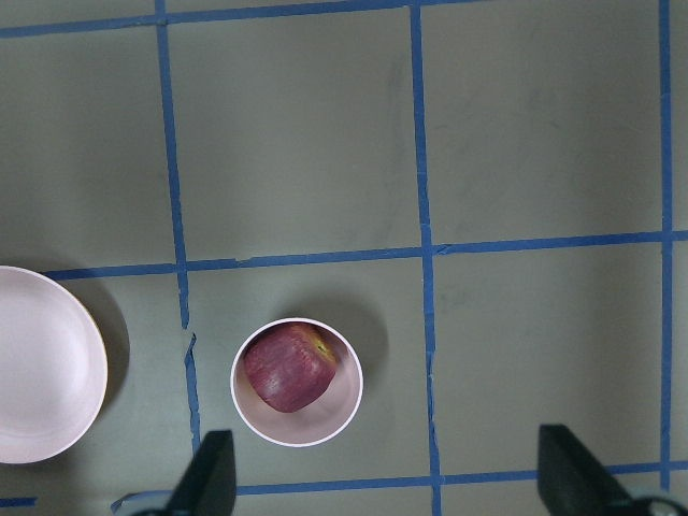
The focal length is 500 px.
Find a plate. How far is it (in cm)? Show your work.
Pixel: (54, 360)
Edge pixels: (53, 282), (53, 455)
Span in the image = 455 - 282 = 173 px
True span ≈ 17.2 cm
Depth = focal length × true span / span in the image = 500 × 17.2 / 173 = 49.7 cm
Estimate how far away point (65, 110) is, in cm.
47.8
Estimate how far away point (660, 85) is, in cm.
46.9
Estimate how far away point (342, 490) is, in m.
0.51
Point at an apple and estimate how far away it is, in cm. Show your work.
Pixel: (290, 362)
Edge pixels: (255, 391), (323, 340)
Span in the image = √((323 - 255)² + (391 - 340)²) = 85 px
True span ≈ 7.9 cm
Depth = focal length × true span / span in the image = 500 × 7.9 / 85 = 46.5 cm
